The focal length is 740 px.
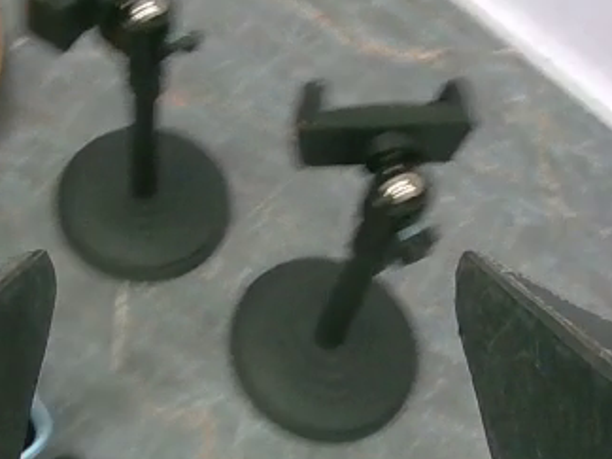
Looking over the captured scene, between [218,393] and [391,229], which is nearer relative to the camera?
[391,229]

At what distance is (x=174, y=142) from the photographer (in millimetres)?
486

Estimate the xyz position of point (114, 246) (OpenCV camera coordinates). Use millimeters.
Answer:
(-116, 10, 442)

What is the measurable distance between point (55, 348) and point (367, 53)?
32.5cm

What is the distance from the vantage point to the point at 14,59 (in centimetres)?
51.9

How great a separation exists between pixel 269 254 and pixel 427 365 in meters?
0.118

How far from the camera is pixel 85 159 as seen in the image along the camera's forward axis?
0.468 meters

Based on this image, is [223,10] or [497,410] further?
[223,10]

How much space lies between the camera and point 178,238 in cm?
45.1

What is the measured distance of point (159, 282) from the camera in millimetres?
451

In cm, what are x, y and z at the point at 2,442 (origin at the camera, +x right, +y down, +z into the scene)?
(-4.9, 3.5, 12.0)

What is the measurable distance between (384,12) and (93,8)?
34.5 cm

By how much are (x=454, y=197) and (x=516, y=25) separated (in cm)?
20.0

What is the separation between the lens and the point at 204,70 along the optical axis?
54.5cm

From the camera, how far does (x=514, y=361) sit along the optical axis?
11.9cm

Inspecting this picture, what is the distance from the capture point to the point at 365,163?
0.307m

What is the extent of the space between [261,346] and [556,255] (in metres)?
0.219

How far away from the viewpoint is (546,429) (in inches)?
4.21

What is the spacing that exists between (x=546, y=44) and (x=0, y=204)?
0.450 m

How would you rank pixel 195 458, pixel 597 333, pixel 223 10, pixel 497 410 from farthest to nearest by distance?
pixel 223 10
pixel 195 458
pixel 497 410
pixel 597 333

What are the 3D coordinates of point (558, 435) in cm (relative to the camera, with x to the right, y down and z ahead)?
(3.4, 2.7, 10.3)

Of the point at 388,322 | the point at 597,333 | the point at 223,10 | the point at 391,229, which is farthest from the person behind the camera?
the point at 223,10

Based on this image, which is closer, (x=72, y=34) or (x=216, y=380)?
(x=72, y=34)
